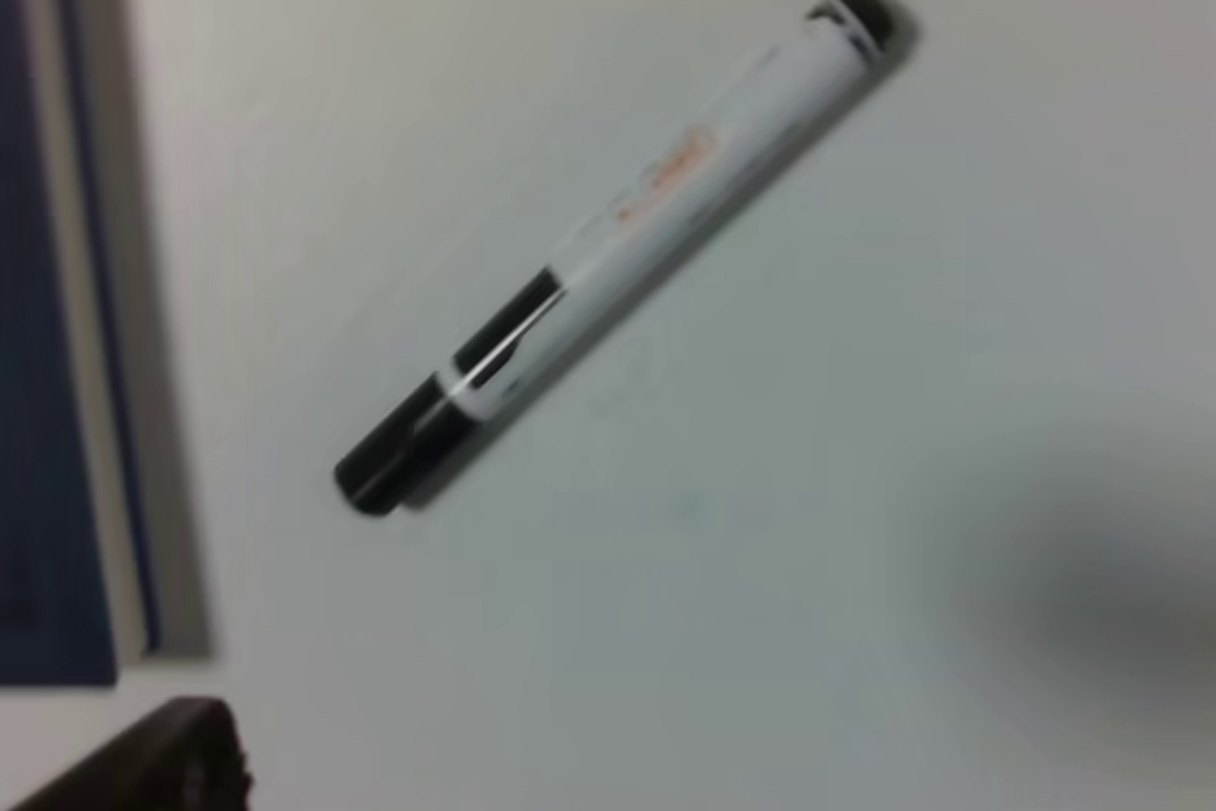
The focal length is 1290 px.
### The white pen, length end to end (centimeters)? Format: JSON
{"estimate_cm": 14.3}

### How wide should I open the fingers to get around the white pen (centimeters)? Format: JSON
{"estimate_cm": 1.6}

### Estimate the distance between the camera and the navy notebook. Answer in centimeters. Format: JSON
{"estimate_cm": 26.8}

### Checking: how far is the white pen from my camera right now (centimeters)? Format: JSON
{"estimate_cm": 24.7}

